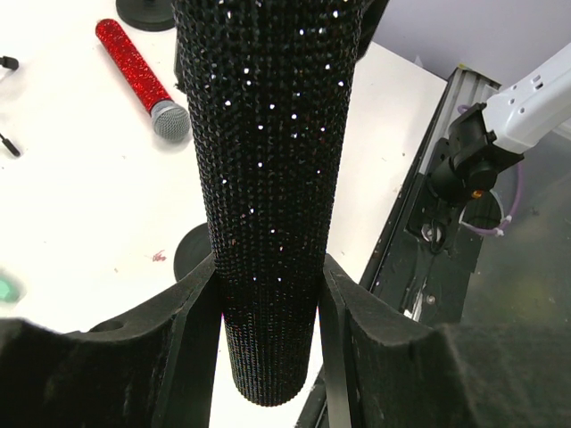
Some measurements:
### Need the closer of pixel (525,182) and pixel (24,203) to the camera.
pixel (24,203)

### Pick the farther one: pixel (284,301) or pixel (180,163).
pixel (180,163)

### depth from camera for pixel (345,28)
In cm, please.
6.8

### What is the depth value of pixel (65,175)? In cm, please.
44.5

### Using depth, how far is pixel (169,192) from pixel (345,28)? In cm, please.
43.0

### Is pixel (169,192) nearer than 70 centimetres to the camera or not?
yep

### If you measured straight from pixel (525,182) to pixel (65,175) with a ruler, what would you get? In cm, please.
70.7

